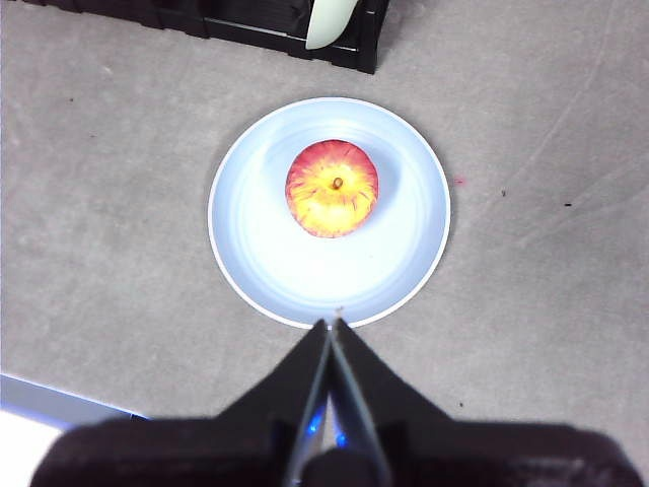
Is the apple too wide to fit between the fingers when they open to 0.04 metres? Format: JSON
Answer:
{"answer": true}
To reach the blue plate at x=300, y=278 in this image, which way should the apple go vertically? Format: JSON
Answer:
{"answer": "down"}
